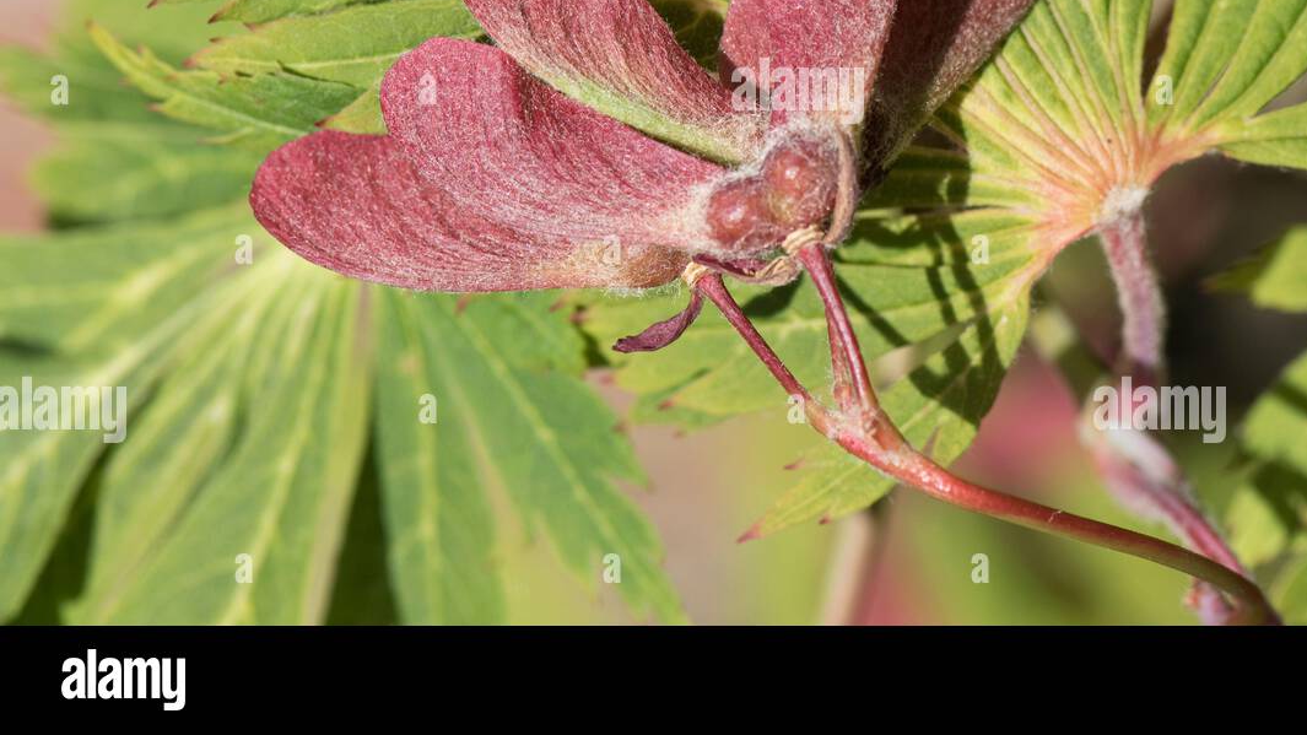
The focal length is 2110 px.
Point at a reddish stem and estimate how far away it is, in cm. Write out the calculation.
Location: (943, 481)
Endpoints: (700, 280), (1274, 621)
Size in the image = √((1274 - 700)² + (621 - 280)²) = 668 px
Actual size ≈ 3.4 cm
Distance from the camera = focal length × actual size / size in the image = 2110 × 3.4 / 668 = 10.7 cm
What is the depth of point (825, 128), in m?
0.109
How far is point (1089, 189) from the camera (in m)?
0.126
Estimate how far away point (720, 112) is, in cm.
11.0
